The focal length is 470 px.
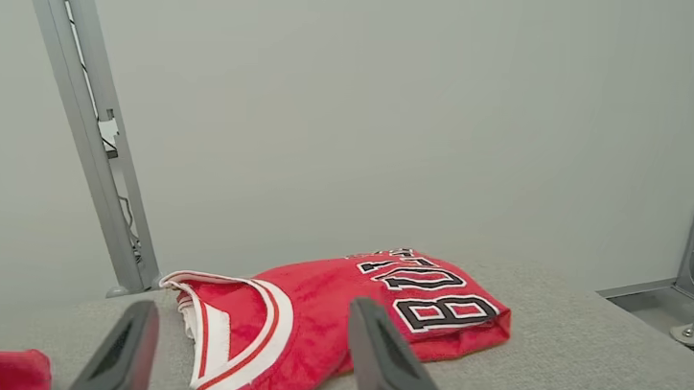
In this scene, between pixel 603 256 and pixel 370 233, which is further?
pixel 603 256

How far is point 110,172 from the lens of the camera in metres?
0.626

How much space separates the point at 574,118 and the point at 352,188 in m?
0.360

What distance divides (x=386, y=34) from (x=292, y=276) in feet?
1.459

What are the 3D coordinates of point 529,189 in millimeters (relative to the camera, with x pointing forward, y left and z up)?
(848, -289, 6)

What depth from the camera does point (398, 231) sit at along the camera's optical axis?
804 millimetres

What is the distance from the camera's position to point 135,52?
23.30 inches

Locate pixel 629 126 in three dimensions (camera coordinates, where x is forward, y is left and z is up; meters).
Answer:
(0.861, -0.440, 0.105)

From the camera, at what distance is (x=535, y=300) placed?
0.396 meters

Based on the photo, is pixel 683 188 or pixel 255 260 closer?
pixel 255 260

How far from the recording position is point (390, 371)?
0.282 feet

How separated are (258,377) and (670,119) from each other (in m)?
0.864

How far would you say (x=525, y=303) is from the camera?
1.283ft

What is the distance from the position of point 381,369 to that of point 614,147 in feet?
2.921

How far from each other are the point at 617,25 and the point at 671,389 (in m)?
0.640

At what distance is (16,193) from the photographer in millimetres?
584

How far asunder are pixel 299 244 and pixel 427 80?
0.307m

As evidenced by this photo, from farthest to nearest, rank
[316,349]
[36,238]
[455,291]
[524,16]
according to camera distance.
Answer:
[524,16]
[36,238]
[455,291]
[316,349]

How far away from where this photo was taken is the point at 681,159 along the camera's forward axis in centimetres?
91.9

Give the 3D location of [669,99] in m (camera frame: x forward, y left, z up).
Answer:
(0.863, -0.498, 0.148)

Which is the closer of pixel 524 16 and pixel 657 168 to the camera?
pixel 524 16

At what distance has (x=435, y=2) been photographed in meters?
0.694

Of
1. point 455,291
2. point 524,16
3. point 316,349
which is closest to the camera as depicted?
point 316,349
